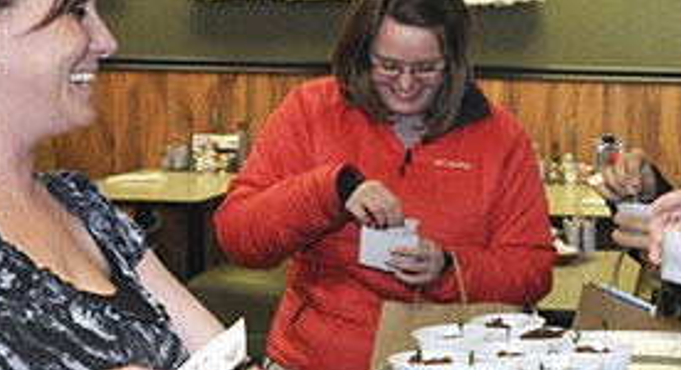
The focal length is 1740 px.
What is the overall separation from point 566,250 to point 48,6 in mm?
3601

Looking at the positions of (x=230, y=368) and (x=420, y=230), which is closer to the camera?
(x=230, y=368)

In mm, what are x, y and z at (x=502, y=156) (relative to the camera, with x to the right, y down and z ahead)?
(336, -59, 3605)

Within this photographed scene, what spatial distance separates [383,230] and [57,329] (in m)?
1.39

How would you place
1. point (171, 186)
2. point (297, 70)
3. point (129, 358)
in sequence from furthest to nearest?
point (297, 70)
point (171, 186)
point (129, 358)

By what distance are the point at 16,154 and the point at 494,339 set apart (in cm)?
82

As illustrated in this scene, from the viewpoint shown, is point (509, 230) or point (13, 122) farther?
point (509, 230)

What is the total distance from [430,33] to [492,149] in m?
0.29

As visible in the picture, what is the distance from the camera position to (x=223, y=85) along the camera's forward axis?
9.51 meters

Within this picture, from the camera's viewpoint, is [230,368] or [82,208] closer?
[230,368]

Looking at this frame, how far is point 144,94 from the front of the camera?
959 centimetres

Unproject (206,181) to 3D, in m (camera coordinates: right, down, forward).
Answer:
(-0.62, -0.02, 8.11)

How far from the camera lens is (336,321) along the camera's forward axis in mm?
3460

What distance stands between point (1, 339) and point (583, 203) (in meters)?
5.32

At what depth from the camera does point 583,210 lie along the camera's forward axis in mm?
6800

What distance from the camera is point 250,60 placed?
9.49m

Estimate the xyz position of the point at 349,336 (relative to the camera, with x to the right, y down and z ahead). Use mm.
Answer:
(17, 300, 3436)

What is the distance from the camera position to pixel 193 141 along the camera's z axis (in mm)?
8747

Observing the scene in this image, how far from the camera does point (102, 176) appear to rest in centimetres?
952

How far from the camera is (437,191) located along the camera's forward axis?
356 cm

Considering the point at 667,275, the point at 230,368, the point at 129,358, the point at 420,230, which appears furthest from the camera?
the point at 420,230

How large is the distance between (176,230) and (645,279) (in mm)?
4539

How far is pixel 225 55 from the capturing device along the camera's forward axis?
31.3ft
